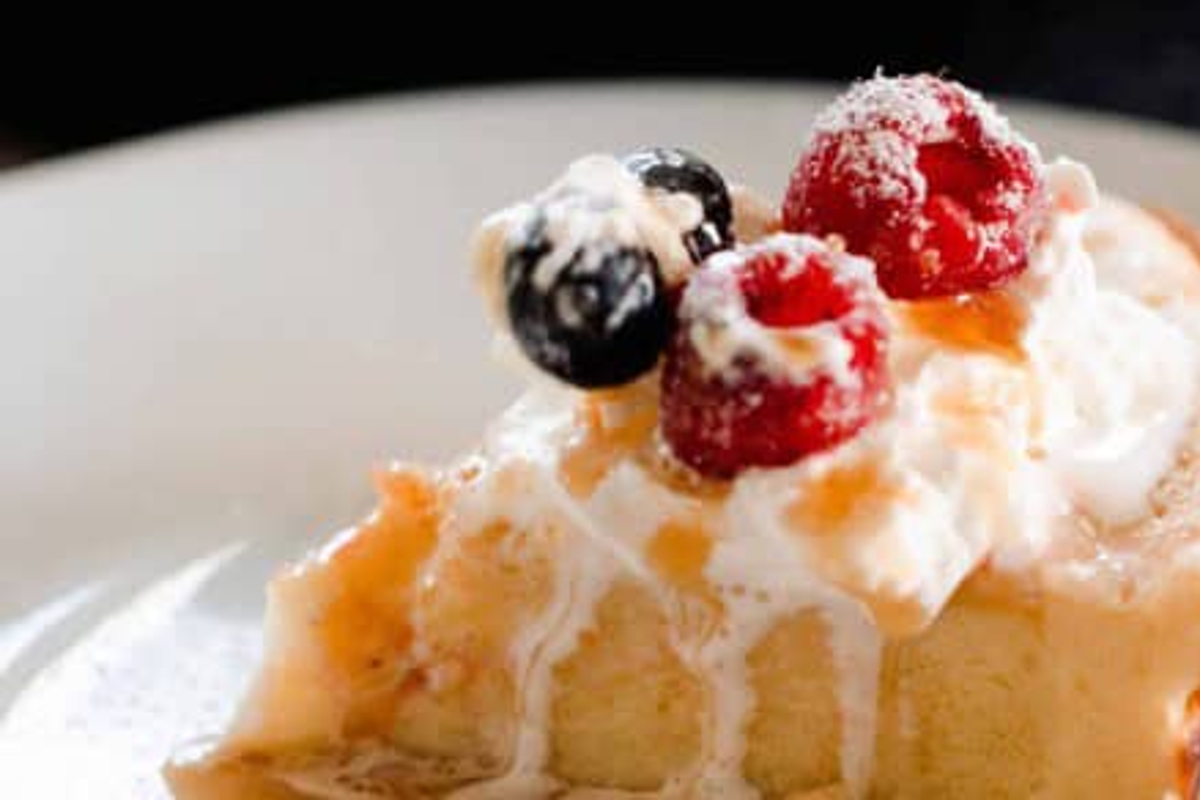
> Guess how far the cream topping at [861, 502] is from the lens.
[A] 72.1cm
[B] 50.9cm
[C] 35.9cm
[C] 35.9cm
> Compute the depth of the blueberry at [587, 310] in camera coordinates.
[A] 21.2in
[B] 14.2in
[B] 14.2in
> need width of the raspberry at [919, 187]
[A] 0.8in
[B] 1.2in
[A] 0.8in
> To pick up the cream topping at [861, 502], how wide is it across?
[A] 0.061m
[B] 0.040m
[A] 0.061m
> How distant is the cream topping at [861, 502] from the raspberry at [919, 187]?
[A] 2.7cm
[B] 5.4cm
[A] 2.7cm
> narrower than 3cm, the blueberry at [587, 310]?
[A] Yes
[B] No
[A] Yes
